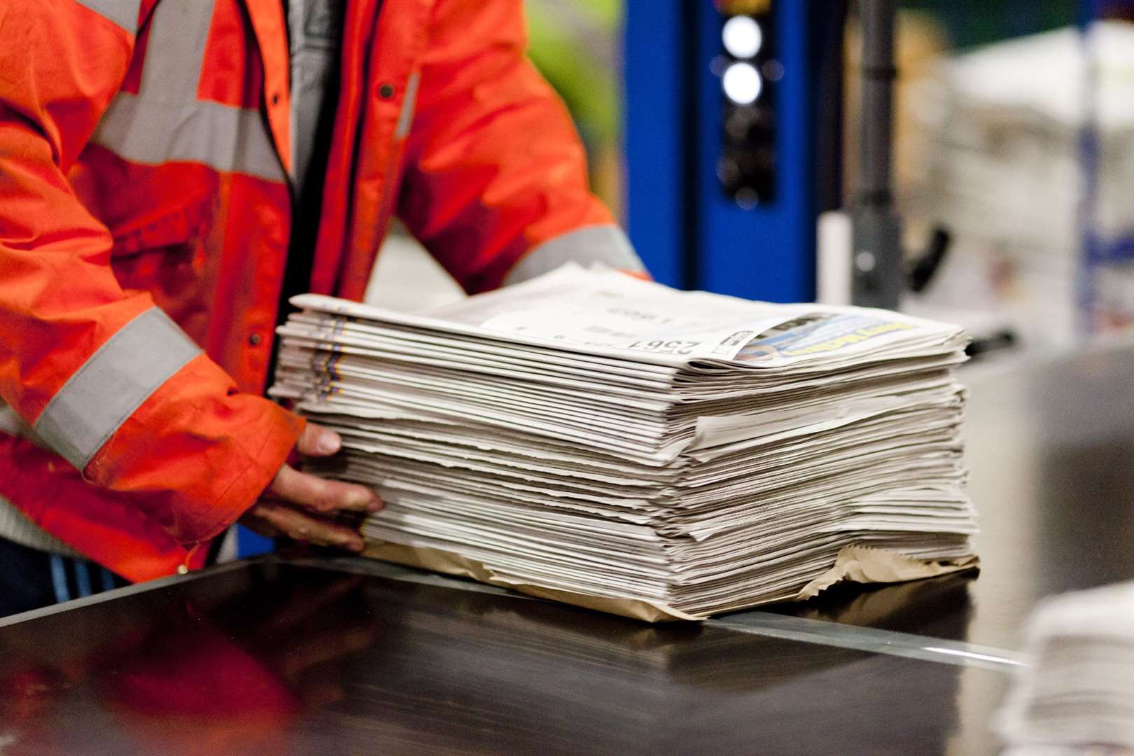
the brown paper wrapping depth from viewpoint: 1.154 m.
